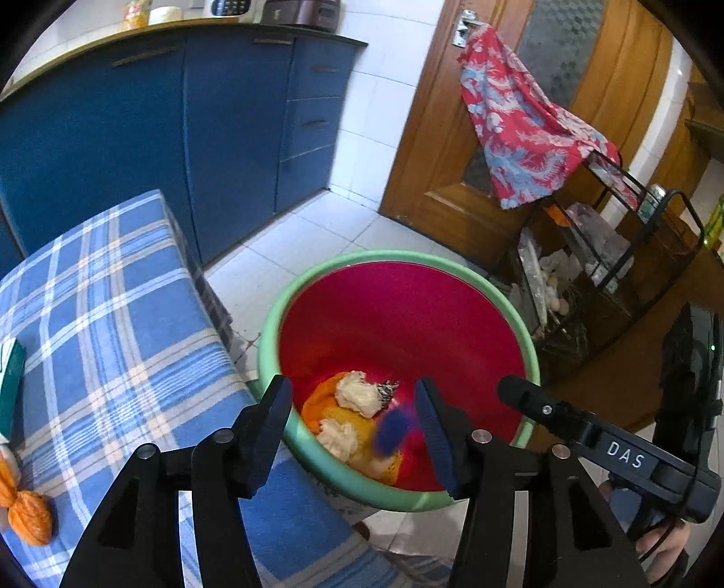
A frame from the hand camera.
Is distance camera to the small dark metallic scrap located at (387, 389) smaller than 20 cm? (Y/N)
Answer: N.
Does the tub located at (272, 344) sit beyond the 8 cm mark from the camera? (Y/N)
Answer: Y.
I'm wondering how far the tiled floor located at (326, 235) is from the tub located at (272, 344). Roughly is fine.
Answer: The direct distance between the tub located at (272, 344) and the tiled floor located at (326, 235) works out to 99 cm.
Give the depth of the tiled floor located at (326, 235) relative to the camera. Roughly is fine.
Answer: The depth of the tiled floor located at (326, 235) is 112 cm.
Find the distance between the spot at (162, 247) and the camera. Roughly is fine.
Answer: Relative to the camera, the spot at (162, 247) sits at a depth of 20 cm.
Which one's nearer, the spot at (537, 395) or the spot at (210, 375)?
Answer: For the spot at (537, 395) versus the spot at (210, 375), closer to the camera is the spot at (537, 395).
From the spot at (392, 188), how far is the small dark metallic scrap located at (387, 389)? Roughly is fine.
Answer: Going straight from the spot at (392, 188) to the small dark metallic scrap located at (387, 389) covers 100 cm.
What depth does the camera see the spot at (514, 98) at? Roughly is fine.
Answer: Measured from the camera, the spot at (514, 98) is 57 cm away.
